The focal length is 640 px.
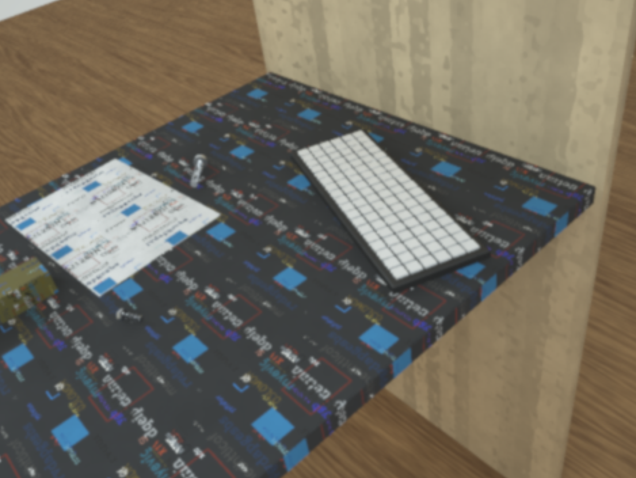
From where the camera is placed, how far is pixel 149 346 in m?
0.742

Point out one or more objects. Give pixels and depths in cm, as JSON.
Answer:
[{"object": "keyboard", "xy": [388, 212], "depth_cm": 85.3}]

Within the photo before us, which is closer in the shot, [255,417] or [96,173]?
[255,417]

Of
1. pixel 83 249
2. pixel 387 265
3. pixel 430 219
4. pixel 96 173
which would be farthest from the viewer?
pixel 96 173

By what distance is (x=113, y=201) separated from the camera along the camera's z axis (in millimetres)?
1000

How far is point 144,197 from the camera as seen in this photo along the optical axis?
0.997 metres

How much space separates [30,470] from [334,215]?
1.575ft

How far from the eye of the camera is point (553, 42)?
2.626ft

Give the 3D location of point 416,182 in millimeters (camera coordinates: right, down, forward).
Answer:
(139, -79, 903)

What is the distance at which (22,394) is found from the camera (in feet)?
2.331

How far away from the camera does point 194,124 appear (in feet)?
3.840

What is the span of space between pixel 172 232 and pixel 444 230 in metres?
0.381

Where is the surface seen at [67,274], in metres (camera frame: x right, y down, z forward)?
(-0.345, 0.049, 0.870)

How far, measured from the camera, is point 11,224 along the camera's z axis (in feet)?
3.243

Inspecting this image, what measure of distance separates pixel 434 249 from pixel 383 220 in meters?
0.091

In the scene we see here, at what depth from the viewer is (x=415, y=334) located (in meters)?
0.704

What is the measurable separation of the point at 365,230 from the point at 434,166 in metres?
0.192
